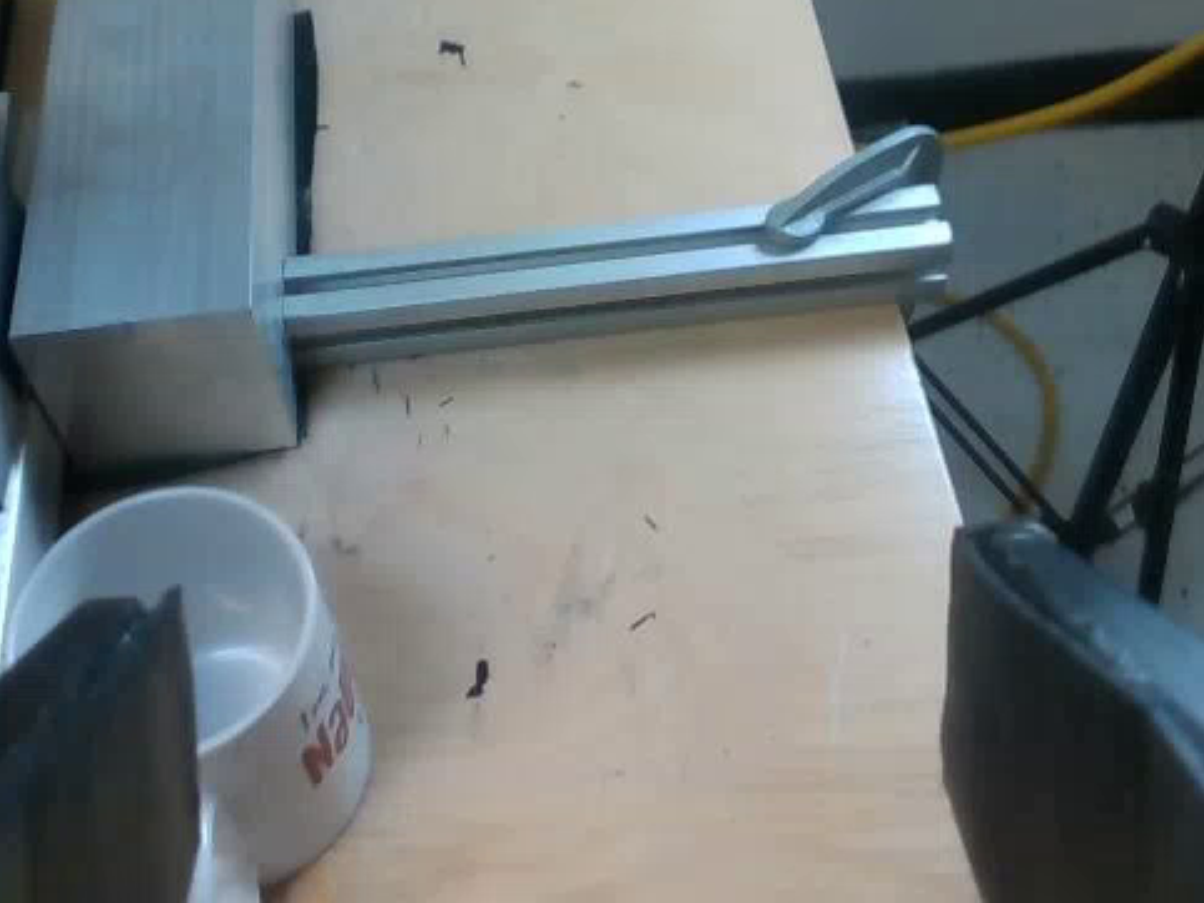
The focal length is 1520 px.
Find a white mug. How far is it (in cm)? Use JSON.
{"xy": [282, 722], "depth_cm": 38.8}
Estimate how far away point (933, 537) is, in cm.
50.0
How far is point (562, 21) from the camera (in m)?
0.669
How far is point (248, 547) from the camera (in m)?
0.427
